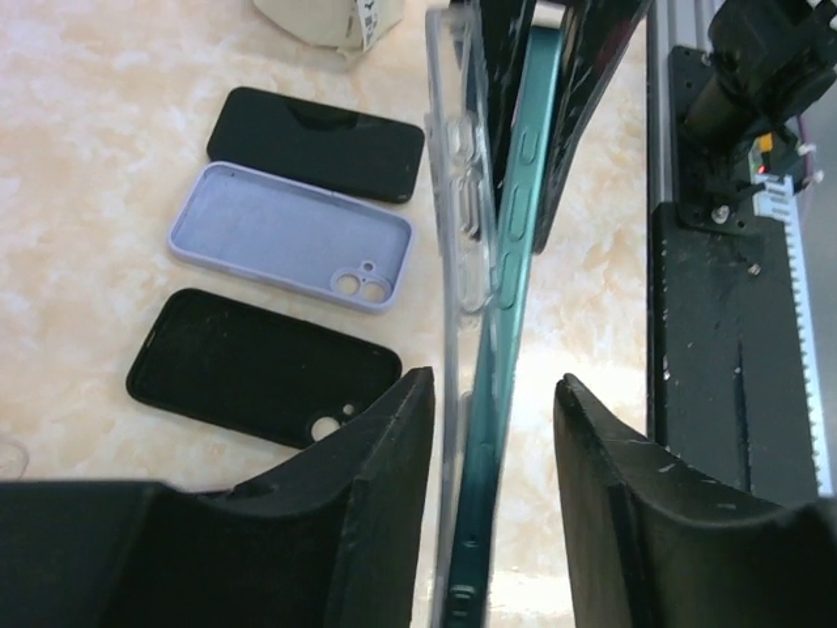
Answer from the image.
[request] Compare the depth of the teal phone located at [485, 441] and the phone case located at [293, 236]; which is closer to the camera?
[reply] The teal phone.
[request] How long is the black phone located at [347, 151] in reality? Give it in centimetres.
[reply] ~14.6 centimeters.
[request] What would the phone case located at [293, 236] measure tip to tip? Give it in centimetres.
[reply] ~15.2 centimeters.
